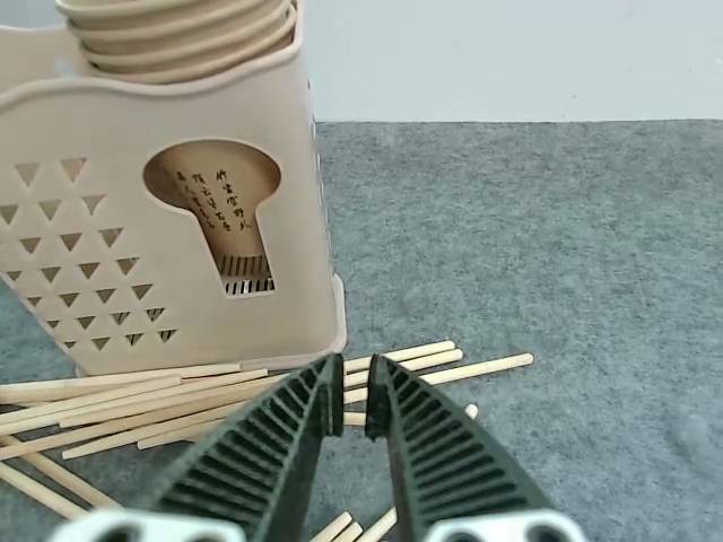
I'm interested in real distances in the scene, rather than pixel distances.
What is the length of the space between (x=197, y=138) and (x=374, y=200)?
0.681 ft

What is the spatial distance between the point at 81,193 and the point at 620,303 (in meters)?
0.267

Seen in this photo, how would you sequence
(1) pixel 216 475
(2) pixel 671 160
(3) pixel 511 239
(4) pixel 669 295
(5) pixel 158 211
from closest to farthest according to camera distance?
(1) pixel 216 475 < (5) pixel 158 211 < (4) pixel 669 295 < (3) pixel 511 239 < (2) pixel 671 160

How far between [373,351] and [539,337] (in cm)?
8.8

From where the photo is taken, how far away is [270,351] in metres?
0.259

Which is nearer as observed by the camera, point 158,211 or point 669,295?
point 158,211

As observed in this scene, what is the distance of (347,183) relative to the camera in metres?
0.391

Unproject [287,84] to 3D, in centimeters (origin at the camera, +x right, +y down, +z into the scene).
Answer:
(-2.9, -6.2, 16.8)

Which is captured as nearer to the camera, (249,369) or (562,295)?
(249,369)

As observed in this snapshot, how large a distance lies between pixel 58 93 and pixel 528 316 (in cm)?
23.5

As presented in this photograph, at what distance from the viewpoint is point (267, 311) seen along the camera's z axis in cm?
23.9

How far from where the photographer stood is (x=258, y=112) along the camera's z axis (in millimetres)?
170

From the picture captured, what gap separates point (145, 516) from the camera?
0.074 meters

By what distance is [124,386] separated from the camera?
0.826ft

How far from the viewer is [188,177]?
0.630ft

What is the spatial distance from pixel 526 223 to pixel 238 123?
22.6cm

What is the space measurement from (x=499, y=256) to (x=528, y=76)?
0.615 ft

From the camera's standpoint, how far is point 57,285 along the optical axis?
214mm

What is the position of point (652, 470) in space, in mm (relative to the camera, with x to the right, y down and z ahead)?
(117, 84, 215)

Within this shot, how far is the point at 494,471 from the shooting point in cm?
9.1

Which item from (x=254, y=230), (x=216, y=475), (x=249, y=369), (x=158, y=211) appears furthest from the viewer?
(x=249, y=369)

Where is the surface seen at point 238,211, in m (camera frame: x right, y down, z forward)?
(-0.054, -0.024, 0.204)

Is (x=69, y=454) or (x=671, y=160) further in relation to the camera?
(x=671, y=160)
